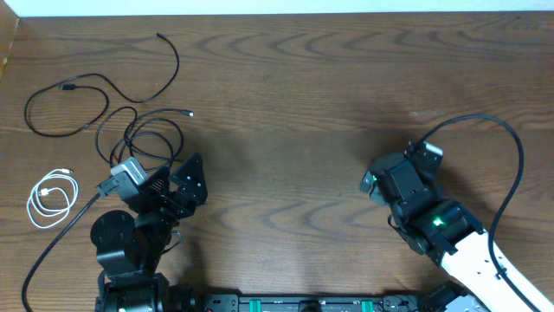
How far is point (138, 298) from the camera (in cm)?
52.4
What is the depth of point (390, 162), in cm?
59.3
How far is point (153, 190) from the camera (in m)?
0.63
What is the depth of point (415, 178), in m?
0.57
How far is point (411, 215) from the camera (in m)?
0.58
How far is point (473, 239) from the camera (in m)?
0.51
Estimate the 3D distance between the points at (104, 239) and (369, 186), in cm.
45.7
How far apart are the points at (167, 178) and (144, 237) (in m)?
0.19
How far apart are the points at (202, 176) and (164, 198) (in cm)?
7.5
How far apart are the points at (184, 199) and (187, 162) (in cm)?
6.0
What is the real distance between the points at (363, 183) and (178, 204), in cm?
33.8
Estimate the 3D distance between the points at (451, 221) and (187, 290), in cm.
45.5
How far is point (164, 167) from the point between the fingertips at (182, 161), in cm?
4.6
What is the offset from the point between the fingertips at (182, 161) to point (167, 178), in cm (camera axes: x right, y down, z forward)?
-3.2, 3.0, 2.3
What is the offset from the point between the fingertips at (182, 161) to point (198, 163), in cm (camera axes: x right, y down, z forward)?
3.6, 0.2, -3.8
